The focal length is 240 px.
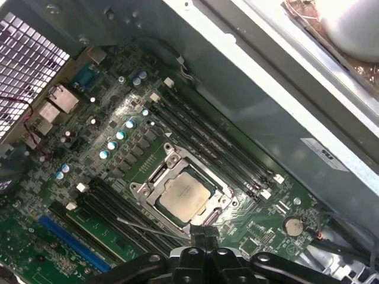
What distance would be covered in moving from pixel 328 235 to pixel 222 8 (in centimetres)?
29.2

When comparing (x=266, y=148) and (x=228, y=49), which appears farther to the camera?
(x=266, y=148)

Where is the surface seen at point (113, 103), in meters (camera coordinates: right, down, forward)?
(-0.080, -0.044, 0.249)

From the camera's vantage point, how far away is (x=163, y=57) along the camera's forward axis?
0.755 feet

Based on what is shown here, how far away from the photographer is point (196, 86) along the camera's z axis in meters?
0.246

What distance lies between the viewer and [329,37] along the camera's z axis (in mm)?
270

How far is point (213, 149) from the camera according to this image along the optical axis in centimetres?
25.2

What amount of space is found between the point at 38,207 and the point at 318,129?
0.897 ft

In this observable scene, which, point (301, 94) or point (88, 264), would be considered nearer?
point (301, 94)

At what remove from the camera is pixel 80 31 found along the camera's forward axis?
0.167 m

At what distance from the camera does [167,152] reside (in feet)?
0.826

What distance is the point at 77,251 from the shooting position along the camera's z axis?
243 mm

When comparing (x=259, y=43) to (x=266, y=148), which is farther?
(x=266, y=148)

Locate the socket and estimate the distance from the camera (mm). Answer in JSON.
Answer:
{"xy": [158, 171], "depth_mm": 251}

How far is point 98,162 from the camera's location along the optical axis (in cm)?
25.1

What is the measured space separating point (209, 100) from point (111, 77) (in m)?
0.106

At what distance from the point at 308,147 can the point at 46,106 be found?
8.81 inches

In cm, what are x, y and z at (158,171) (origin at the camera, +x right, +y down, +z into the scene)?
(-3.2, 2.8, 25.1)
